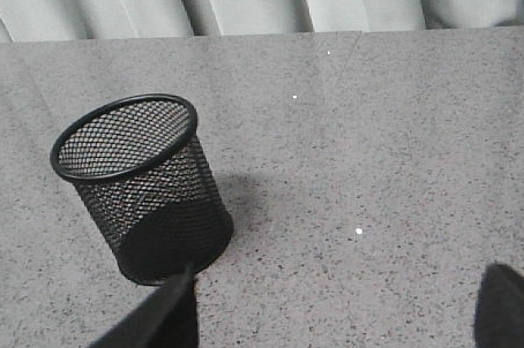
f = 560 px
The side of the gripper that the bucket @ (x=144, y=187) is on is the left.
To be level with the bucket, the gripper must still advance 0.209 m.
